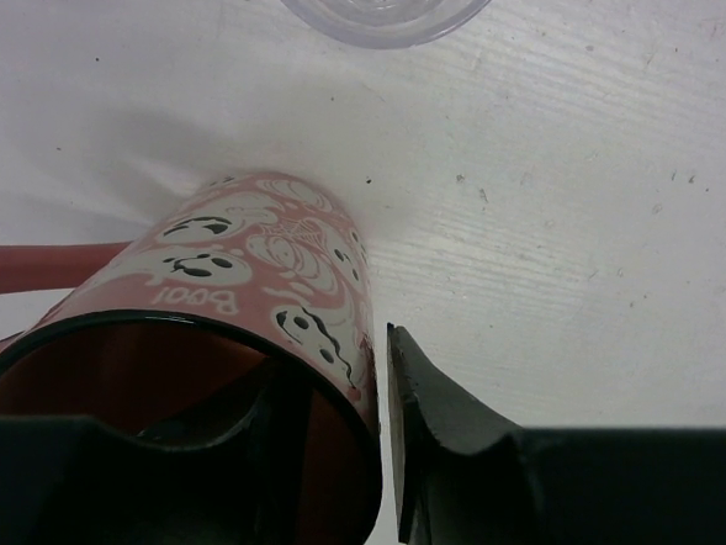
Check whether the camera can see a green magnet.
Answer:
No
Can you tell how far the spot at (586, 336) is from the camera? Report lengths in centimeters.
Answer:
22.1cm from the camera.
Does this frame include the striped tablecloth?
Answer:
No
At which pixel can you see the pink-red cup, and how far away, in centimeters?
Answer:
(256, 262), 10.6cm
